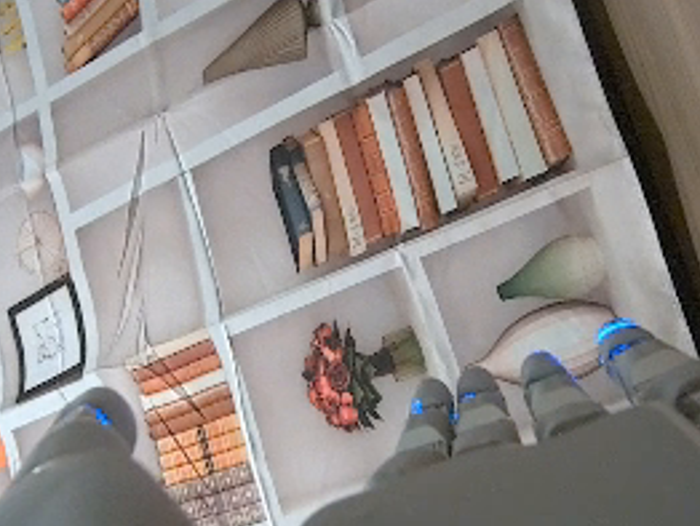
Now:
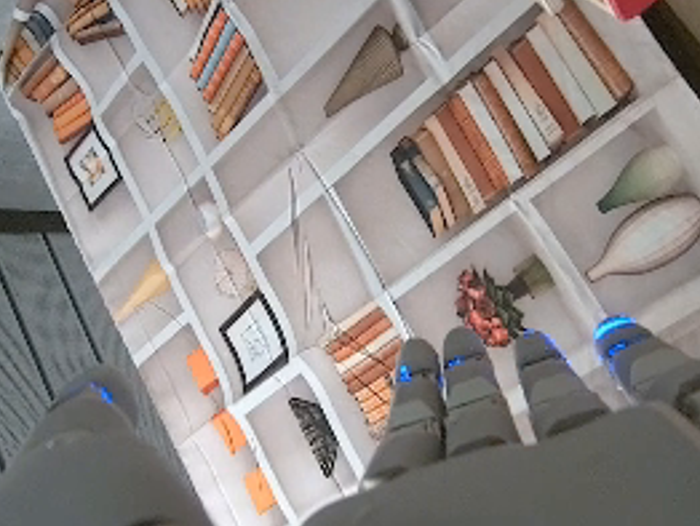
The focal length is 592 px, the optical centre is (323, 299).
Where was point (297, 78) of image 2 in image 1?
[181, 25]
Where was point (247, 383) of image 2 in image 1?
[25, 389]
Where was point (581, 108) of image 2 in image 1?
[504, 163]
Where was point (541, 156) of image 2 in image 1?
[445, 208]
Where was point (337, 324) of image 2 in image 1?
[154, 346]
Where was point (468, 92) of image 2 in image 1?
[379, 103]
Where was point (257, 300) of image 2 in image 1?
[64, 287]
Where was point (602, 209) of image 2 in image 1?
[502, 295]
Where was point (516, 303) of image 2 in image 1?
[376, 381]
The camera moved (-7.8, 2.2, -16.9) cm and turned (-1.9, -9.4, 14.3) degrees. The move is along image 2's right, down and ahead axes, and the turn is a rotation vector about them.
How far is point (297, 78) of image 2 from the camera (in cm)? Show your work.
In image 1: (181, 25)
Lens distortion: small, but non-square pixels can throw off triangulation
Depth ≈ 82.0 cm
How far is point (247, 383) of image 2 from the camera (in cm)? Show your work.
In image 1: (25, 389)
Lens distortion: small
Corrected for the turn = (25, 389) rotated by (1.9, 9.4, -14.3) degrees = (165, 419)
Parallax in x = 165 − 247 = -82 px
Pixels from centre = 165 − 323 = -158 px
Depth = (focal length × move right − pixels from centre × move ahead) ÷ parallax = (592 × (-7.8) − (-158) × (-16.9)) ÷ (-82) = (-4617.6 − 2670.2) ÷ (-82) = -7287.8 ÷ (-82) = 88.9 cm
